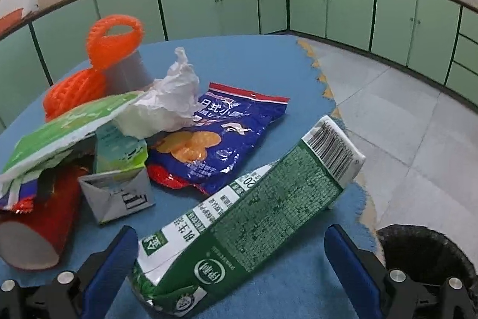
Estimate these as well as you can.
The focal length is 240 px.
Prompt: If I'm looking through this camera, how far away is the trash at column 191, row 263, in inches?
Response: Close to 4.0in.

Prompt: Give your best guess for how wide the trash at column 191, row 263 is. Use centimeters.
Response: 4.4cm

